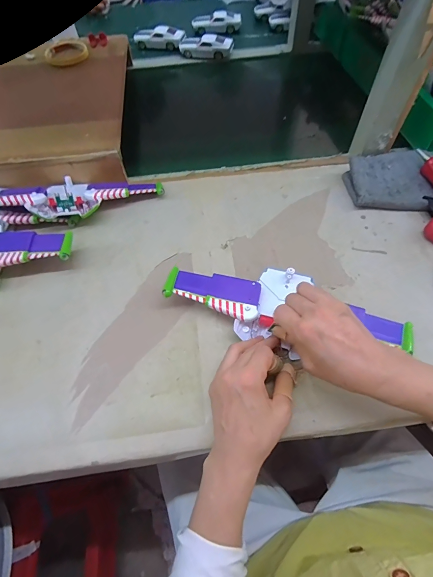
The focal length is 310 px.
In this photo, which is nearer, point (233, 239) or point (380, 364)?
point (380, 364)

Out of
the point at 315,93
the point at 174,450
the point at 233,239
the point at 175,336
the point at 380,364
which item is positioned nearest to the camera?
the point at 380,364

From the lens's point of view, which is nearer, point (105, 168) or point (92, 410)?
point (92, 410)

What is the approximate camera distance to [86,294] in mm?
426

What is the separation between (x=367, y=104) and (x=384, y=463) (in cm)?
54.0

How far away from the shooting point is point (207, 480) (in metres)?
0.285

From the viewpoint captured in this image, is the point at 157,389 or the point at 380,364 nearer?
the point at 380,364

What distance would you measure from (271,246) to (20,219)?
38.9 centimetres

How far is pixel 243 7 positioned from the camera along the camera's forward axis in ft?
3.094

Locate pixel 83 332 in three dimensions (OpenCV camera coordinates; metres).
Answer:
(-0.172, 0.057, 0.397)

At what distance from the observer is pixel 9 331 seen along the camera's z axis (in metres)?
0.403

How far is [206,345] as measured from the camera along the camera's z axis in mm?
380

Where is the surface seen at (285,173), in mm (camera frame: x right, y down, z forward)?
(120, -199, 533)

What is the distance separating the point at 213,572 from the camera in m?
0.251

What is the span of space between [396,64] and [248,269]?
1.093ft

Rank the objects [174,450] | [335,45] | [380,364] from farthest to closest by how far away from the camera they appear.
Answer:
[335,45] > [174,450] > [380,364]

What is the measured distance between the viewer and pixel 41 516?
554 mm

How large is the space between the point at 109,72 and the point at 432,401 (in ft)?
2.459

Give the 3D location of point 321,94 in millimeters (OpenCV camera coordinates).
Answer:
(290, -535, 846)

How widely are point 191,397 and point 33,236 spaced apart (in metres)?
0.312

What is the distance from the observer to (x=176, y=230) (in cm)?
47.2

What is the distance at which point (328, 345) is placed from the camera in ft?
0.929

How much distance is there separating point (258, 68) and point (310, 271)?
662 mm
